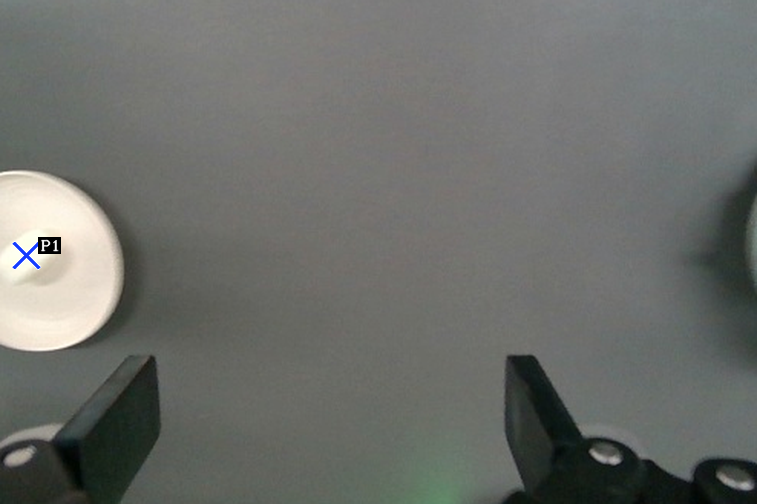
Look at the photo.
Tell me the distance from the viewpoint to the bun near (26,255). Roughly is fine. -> 60 cm, roughly.
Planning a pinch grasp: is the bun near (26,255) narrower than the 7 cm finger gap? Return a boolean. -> true
